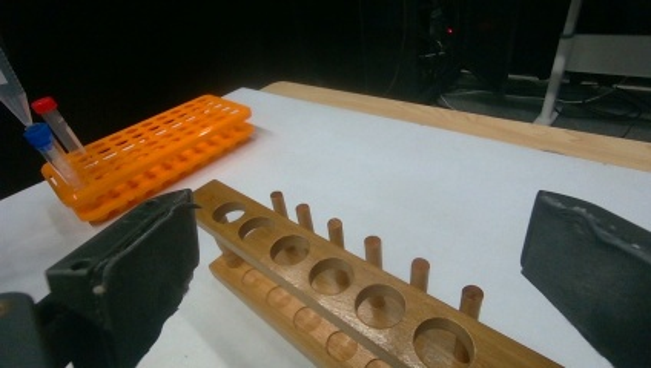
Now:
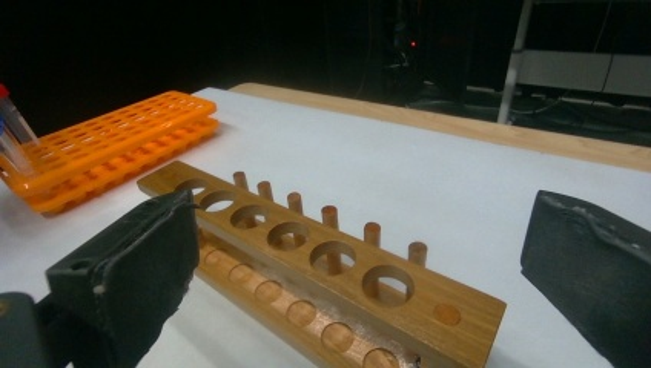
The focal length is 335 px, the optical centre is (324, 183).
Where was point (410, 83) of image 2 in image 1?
[446, 73]
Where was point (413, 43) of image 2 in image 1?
[450, 30]
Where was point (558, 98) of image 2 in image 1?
[613, 86]
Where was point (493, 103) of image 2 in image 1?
[537, 92]
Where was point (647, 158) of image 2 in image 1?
out of view
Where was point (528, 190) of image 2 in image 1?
hidden
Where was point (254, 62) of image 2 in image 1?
[286, 55]
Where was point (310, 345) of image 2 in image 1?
out of view
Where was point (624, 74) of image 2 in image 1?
out of view
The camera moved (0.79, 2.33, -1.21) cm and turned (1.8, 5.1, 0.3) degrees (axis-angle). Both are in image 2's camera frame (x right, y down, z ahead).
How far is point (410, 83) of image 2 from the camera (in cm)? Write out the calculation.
Same point in image 1: (446, 73)
Lens distortion: small
With the camera's turn undone = (446, 73) rotated by (-1.8, -5.1, -0.3) degrees = (412, 87)
Disparity in y = 87 - 83 = 4 px, too small to triangulate
Estimated depth ≈ 204.6 cm
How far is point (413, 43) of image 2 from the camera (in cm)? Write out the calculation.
Same point in image 1: (450, 30)
Lens distortion: small
With the camera's turn undone = (450, 30) rotated by (-1.8, -5.1, -0.3) degrees = (415, 46)
Disparity in y = 46 - 43 = 3 px, too small to triangulate
Estimated depth ≈ 204.8 cm
